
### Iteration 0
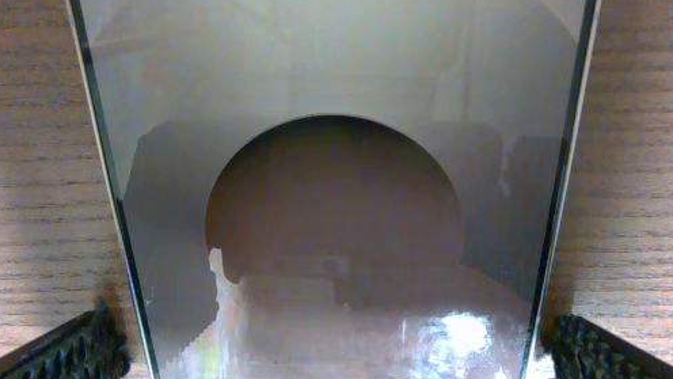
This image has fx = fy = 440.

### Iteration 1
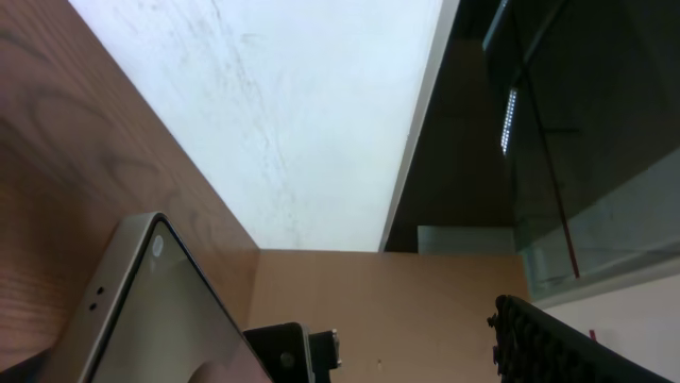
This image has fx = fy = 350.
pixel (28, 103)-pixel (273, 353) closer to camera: pixel (273, 353)
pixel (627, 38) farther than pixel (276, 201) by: 60.1 cm
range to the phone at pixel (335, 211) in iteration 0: 8.3 cm
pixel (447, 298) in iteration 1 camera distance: 94.8 cm
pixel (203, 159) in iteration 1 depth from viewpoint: 59.8 cm
